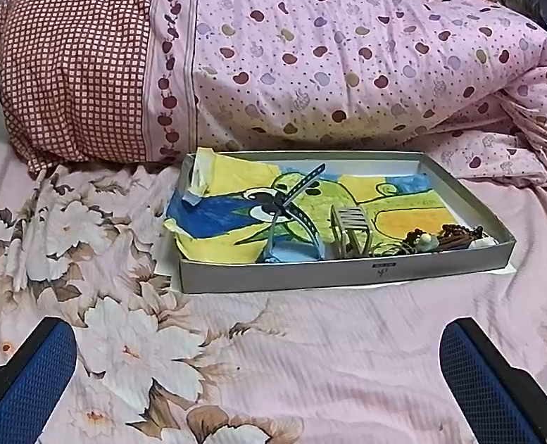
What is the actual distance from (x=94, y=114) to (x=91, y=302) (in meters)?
0.293

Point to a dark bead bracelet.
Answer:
(451, 235)

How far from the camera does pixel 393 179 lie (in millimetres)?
607

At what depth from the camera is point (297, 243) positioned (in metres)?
0.418

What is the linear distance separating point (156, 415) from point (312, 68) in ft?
1.483

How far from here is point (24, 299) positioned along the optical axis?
1.057 ft

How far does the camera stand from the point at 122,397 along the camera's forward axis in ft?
0.847

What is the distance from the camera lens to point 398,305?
1.216 ft

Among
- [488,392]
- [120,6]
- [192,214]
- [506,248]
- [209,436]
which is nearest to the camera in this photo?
[488,392]

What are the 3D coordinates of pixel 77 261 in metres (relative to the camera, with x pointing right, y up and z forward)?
(-0.190, -0.040, 0.388)

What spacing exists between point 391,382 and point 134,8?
54.7cm

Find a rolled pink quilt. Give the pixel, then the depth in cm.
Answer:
[322, 61], 54.4 cm

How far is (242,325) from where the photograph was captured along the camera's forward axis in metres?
0.338

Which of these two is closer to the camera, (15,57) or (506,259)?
(506,259)

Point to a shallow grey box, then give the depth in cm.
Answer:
(350, 273), 38.7 cm

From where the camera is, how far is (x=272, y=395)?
272 millimetres

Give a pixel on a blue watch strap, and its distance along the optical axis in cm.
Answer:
[307,177], 58.2 cm

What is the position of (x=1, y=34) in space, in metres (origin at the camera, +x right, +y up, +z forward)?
(-0.411, 0.281, 0.515)

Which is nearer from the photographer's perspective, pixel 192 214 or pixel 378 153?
pixel 192 214

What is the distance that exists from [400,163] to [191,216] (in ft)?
1.056

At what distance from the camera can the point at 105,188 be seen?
54.0 centimetres
